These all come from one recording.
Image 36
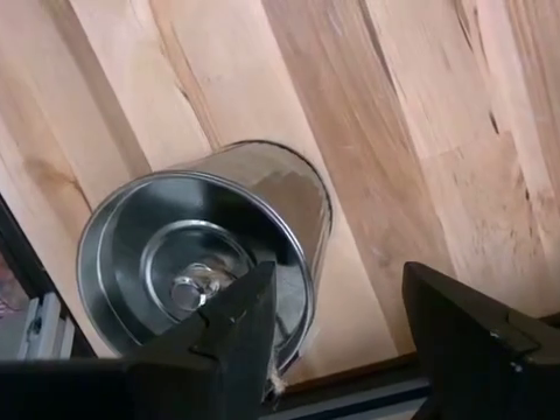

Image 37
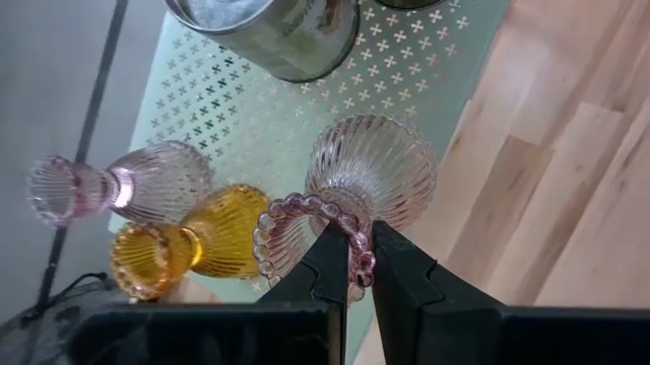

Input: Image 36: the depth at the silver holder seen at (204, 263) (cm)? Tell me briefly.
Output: 11.9 centimetres, roughly.
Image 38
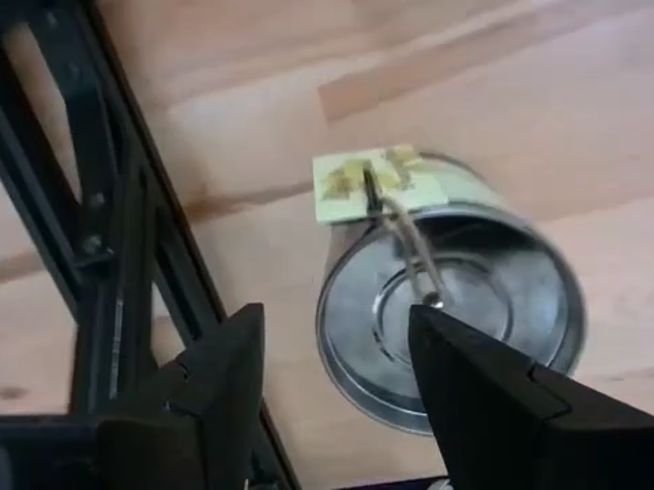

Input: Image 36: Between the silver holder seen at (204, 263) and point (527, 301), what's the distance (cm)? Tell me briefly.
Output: 17.9 centimetres or so.
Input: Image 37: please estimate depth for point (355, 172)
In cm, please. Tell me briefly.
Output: Roughly 13.0 centimetres from the viewpoint.
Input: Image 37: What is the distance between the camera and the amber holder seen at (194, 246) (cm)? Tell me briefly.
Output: That's 18.4 centimetres.
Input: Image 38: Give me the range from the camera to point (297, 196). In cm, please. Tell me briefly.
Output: Somewhere near 21.1 centimetres.
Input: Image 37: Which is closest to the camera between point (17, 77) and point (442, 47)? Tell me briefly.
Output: The closer one is point (442, 47).
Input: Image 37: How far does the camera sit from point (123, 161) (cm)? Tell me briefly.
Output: Maybe 21.9 centimetres.
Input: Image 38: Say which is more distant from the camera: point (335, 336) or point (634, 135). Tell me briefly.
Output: Farther: point (634, 135)
